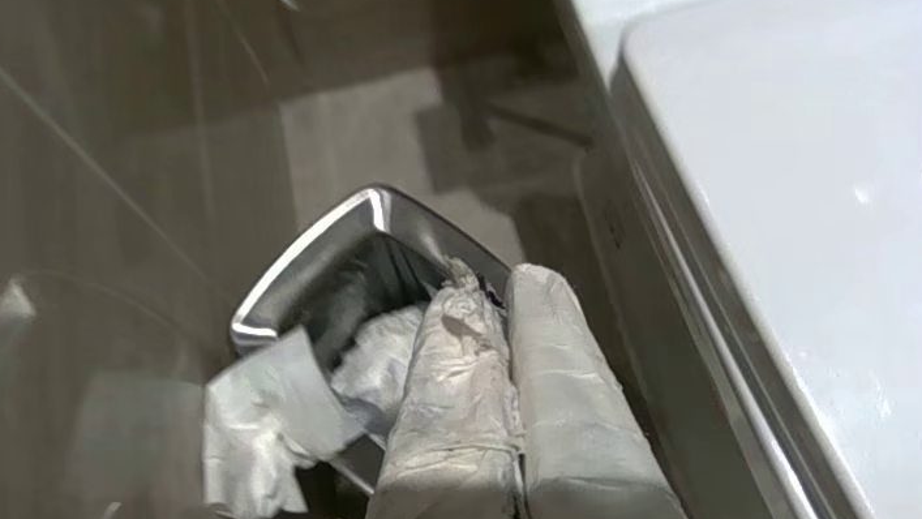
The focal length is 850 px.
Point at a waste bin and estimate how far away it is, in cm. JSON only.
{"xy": [361, 267], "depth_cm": 65.9}
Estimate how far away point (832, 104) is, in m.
0.410
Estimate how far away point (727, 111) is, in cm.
41.8
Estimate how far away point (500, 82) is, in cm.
99.2
